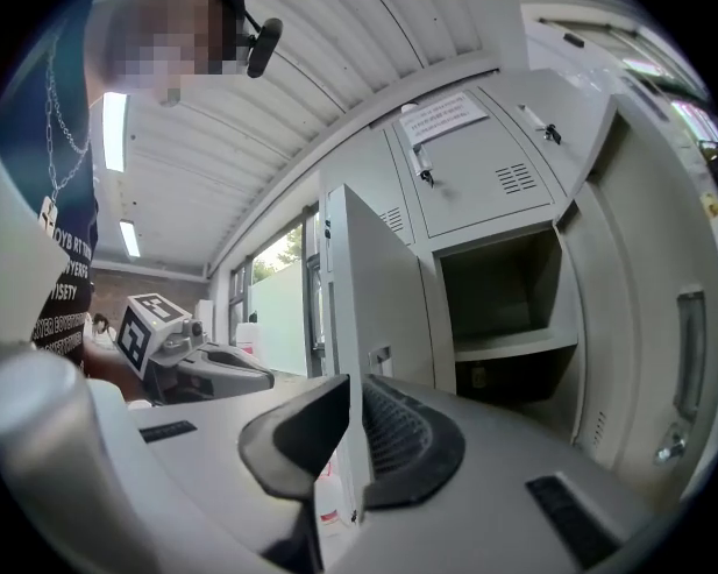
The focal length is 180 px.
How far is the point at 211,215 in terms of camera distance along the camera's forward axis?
2.026m

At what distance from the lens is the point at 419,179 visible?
37.2 cm

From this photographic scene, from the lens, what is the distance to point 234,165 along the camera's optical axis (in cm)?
141.6

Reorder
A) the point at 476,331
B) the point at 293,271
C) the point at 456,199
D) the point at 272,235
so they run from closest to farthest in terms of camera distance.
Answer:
the point at 456,199
the point at 476,331
the point at 293,271
the point at 272,235

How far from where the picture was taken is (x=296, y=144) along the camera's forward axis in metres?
1.391

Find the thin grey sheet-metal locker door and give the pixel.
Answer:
(383, 284)

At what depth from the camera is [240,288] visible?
10.107 feet

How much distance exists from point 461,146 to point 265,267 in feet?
8.963

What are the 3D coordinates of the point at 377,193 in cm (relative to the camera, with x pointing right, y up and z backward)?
(5.0, 25.0, -43.9)

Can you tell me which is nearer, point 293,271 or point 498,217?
point 498,217

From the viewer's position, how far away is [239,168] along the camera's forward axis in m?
1.463

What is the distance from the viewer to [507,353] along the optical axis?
267 mm

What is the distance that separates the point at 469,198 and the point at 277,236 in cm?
244.0

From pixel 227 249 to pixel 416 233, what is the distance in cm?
341.3

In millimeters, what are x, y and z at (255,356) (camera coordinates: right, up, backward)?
(-908, -613, -1348)

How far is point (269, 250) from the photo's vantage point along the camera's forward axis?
2.467m

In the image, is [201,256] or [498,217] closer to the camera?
[498,217]

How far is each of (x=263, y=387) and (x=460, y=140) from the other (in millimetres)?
596
